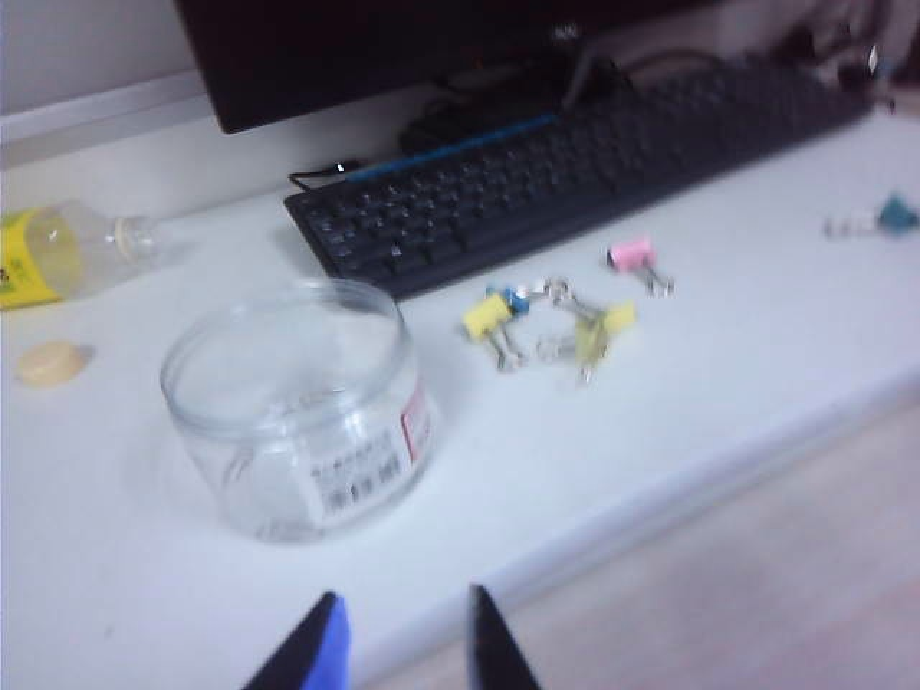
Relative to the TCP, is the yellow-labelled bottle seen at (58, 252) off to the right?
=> No
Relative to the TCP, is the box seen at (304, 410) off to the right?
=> No
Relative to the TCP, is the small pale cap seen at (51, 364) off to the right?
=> No
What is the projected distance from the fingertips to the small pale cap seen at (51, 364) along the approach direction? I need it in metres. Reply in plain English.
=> For the fingertips to be even with the small pale cap seen at (51, 364), the arm must advance 0.257 m.
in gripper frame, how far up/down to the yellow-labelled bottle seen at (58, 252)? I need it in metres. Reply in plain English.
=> The gripper's vertical error to the yellow-labelled bottle seen at (58, 252), expressed in its own frame, is 0.078 m down.
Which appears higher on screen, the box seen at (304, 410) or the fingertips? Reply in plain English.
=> In the picture, the box seen at (304, 410) appears higher than the fingertips.
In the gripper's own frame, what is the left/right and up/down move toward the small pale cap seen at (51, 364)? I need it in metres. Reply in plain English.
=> To center the small pale cap seen at (51, 364) on the tool axis, the gripper moves 0.234 m left and 0.112 m down.
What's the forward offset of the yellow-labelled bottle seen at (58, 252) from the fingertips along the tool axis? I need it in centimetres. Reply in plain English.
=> In the pointing direction, the distance still to close between the jaws and the yellow-labelled bottle seen at (58, 252) is 34.8 cm.
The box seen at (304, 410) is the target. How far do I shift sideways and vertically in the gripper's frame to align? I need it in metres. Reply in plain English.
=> Aligning the claw with the box seen at (304, 410) in gripper coordinates takes 0.052 m left and 0.053 m down.
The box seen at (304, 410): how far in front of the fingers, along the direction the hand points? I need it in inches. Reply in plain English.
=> Along where the gripper points, the separation between its tips and the box seen at (304, 410) is 5.0 in.
